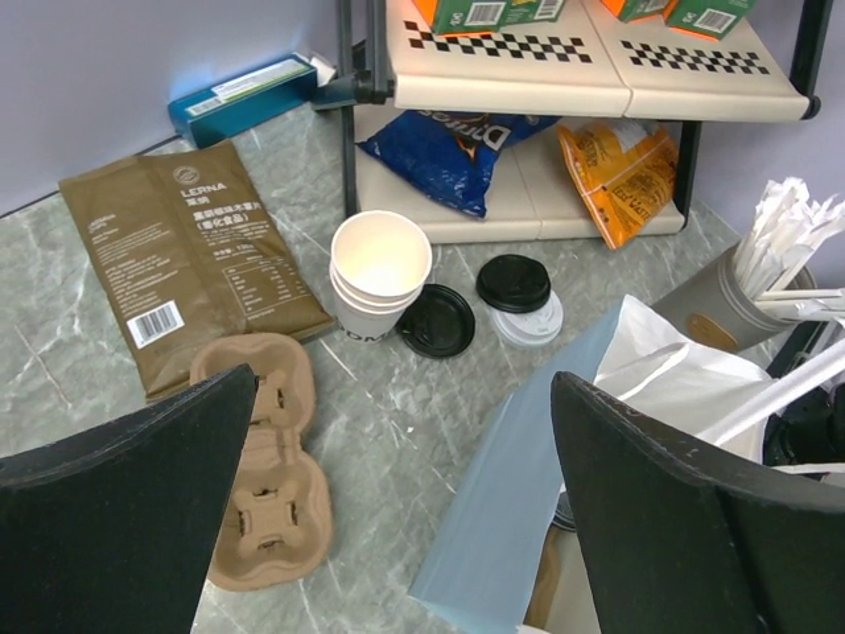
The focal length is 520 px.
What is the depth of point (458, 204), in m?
0.612
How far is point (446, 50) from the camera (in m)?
0.455
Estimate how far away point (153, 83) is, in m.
0.572
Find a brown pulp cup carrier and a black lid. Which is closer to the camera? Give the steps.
Brown pulp cup carrier: at (273, 538), depth ~ 44.6 cm
Black lid: at (436, 326), depth ~ 58.9 cm
Compare the depths: 44.6 < 58.9
Closer to the camera: brown pulp cup carrier
